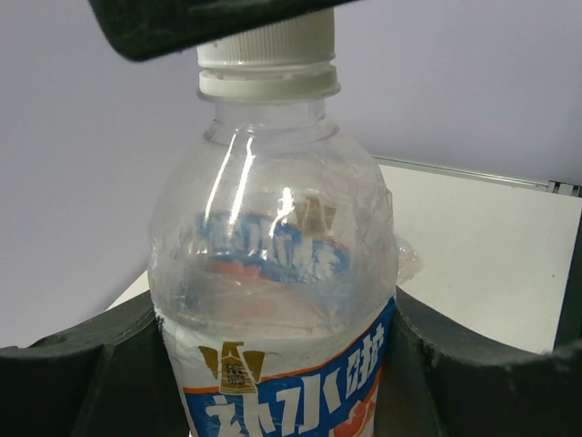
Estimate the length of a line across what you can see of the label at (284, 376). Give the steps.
Actual size ≈ 4.9 cm
Endpoints: (180, 386), (380, 367)
Size in pixels = √((380 − 180)² + (386 − 367)²) = 201 px
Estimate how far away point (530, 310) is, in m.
0.561
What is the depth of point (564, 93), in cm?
66.4
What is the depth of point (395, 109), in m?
0.864
